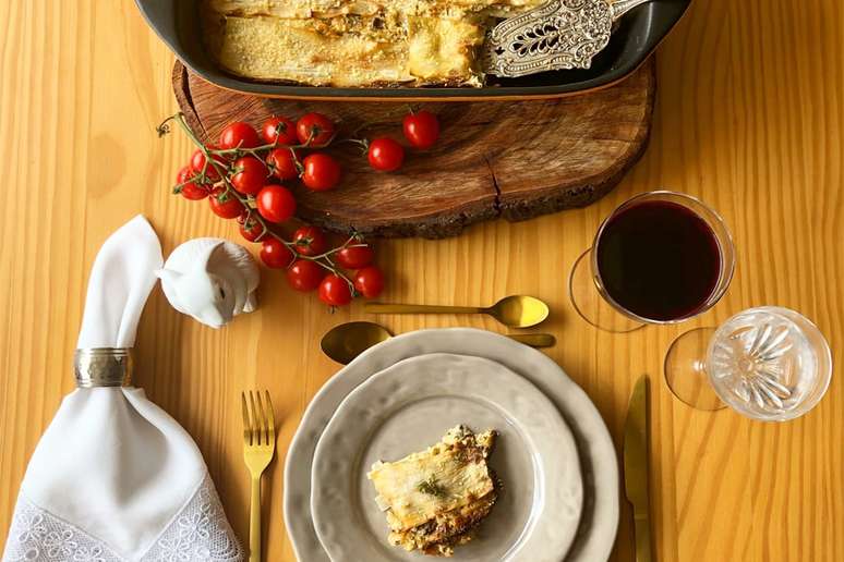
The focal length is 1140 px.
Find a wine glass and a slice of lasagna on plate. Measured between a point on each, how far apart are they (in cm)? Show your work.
Wine glass: pixel (653, 263), depth ≈ 88.3 cm
Slice of lasagna on plate: pixel (437, 492), depth ≈ 87.3 cm
Gap across the image ≈ 24.3 cm
Depth gap = 88.3 − 87.3 = 1.0 cm
Straight-line distance = √(gap across the image² + depth gap²) = √(24.3² + 1.0²) = 24.3 cm
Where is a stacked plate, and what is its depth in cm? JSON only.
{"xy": [419, 416], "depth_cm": 89.7}
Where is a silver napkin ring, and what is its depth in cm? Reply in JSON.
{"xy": [103, 367], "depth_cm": 91.0}
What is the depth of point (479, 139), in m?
0.902
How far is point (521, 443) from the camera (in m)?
0.896
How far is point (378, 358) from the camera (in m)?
0.894
